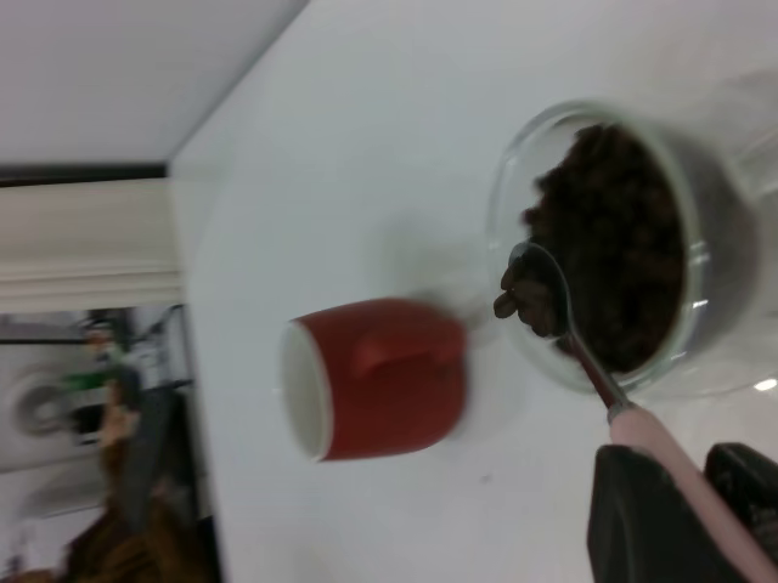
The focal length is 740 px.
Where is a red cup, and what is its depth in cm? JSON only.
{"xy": [373, 381], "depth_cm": 37.4}
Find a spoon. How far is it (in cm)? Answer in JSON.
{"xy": [736, 539], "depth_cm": 11.4}
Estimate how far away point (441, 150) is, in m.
0.41
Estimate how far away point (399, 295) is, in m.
0.47
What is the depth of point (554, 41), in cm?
32.6
